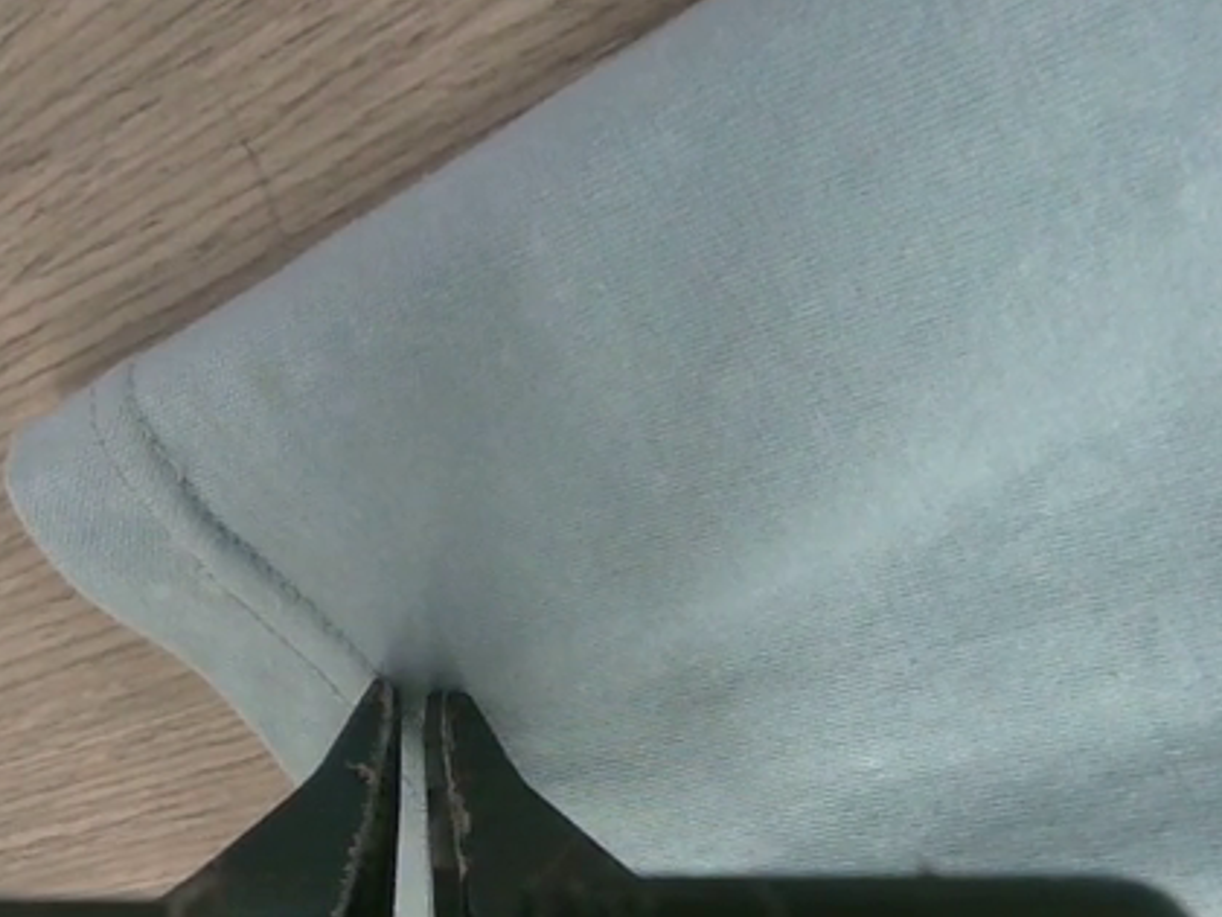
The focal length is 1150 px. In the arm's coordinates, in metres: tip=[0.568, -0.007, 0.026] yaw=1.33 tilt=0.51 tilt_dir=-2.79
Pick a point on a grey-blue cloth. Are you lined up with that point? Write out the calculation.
Grey-blue cloth: pixel (845, 423)
Going straight down, the gripper lands at: (427, 688)
Offset right in the picture ≈ 0.046 m
Offset up in the picture ≈ 0.042 m
Picture right, in the arm's axes = (cos(yaw), sin(yaw)) = (cos(1.33), sin(1.33)) = (0.238, 0.971)
Picture up, in the arm's axes = (-sin(yaw), cos(yaw)) = (-0.971, 0.238)
Move = offset right × picture right + offset up × picture up = 0.046 × (0.238, 0.971) + 0.042 × (-0.971, 0.238) = (-0.030, 0.055) m
Target = tip + move = (0.568, -0.007) + (-0.030, 0.055) = (0.538, 0.048) m
Distance to move = √((-0.030)² + 0.055²) = 0.063 m
Lined up (within 0.02 m)? 0.063 ≥ 0.02, so no
